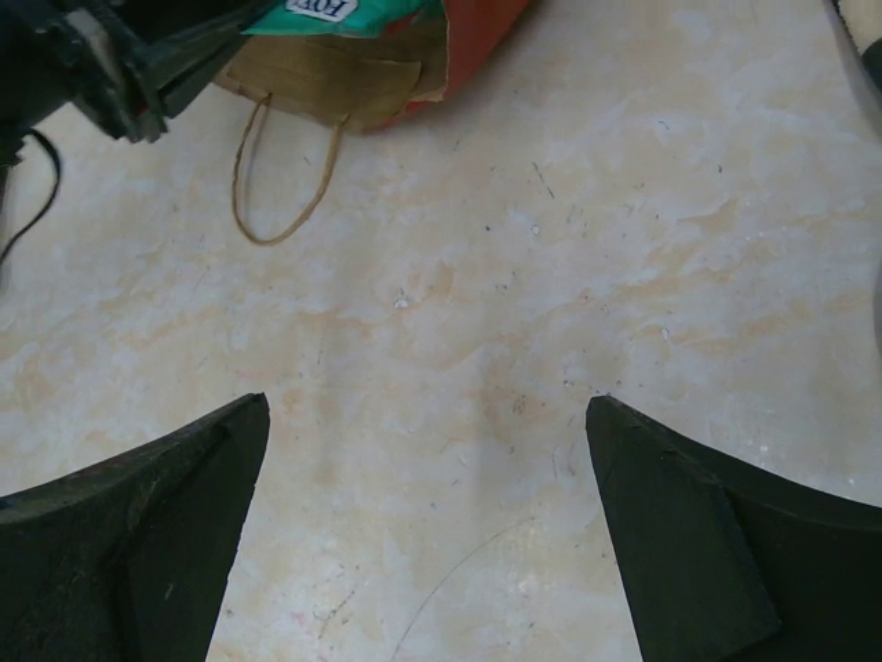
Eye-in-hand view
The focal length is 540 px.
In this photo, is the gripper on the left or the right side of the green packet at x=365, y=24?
right
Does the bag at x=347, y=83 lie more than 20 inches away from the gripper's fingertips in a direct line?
No.
